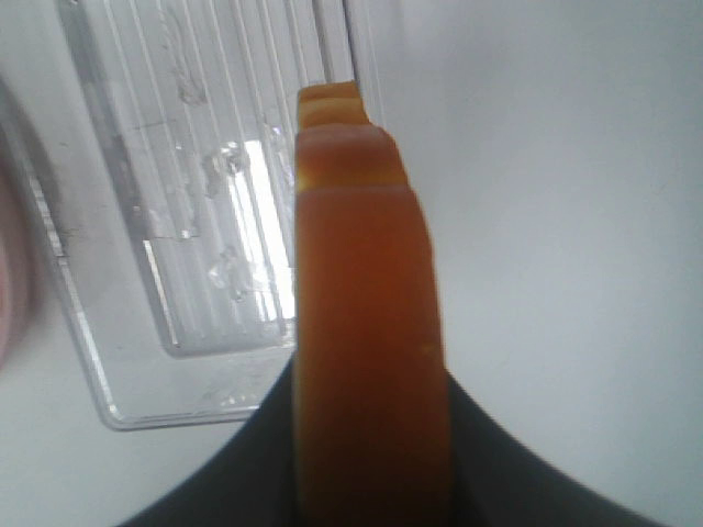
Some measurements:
Who's closer to the camera, point <119, 99> or point <23, 388>?
=> point <119, 99>
i need the depth for point <473, 272>
In millimeters, please. Roughly is fine. Don't use digits.
=> two hundred forty-eight millimetres
What's the camera's distance to point <124, 150>? In millimeters, please. Roughly is fine. Don't use digits.
=> two hundred forty-five millimetres
From this vantage point, how far off is point <74, 299>? In millimeters, please. Roughly is fine. Don't use digits.
=> two hundred seventy-two millimetres
Is point <103, 380> further back in the scene than point <404, 26>? True or false?
=> true
